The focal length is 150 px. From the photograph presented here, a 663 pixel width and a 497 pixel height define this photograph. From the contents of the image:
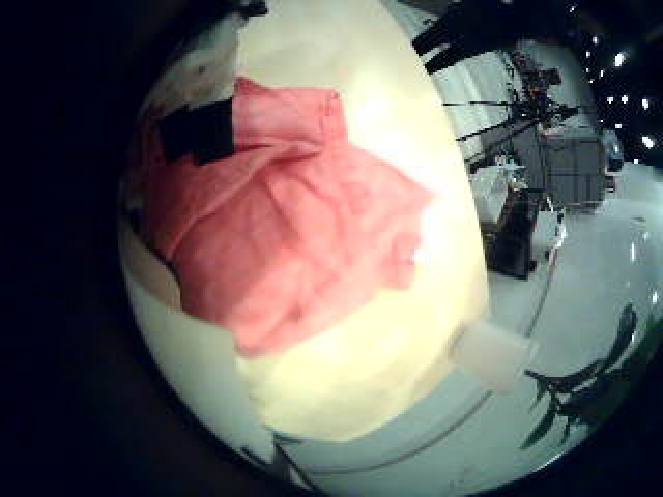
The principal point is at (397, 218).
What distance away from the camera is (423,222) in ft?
0.80

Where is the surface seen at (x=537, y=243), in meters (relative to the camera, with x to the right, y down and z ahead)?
(0.885, 0.155, 0.764)

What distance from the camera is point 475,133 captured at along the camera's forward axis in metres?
0.91

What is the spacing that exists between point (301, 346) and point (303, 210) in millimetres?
185

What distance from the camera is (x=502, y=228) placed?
39.93 inches

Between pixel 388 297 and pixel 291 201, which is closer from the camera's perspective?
pixel 291 201

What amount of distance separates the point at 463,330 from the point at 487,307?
15.2 cm

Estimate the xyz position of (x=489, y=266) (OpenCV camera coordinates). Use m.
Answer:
(0.771, 0.396, 1.154)

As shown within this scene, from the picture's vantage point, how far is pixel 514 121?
2.474ft

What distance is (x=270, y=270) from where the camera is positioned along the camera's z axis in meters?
0.12

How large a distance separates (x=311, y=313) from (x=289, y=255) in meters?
0.07

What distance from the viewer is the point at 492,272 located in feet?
3.79

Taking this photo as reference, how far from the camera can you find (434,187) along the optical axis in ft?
0.82

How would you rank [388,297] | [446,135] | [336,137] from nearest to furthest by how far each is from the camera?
[336,137], [388,297], [446,135]

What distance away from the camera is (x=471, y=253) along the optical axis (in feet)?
1.10

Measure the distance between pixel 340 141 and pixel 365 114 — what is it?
0.06 m

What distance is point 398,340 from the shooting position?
0.24 metres

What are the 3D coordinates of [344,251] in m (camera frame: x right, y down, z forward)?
(-0.059, 0.037, 0.167)

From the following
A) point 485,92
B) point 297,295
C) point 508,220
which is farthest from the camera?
point 485,92

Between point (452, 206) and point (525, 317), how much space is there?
1057mm

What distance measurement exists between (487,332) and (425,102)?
0.56 meters

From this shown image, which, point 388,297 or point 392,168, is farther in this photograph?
point 388,297

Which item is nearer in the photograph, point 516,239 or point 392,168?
point 392,168
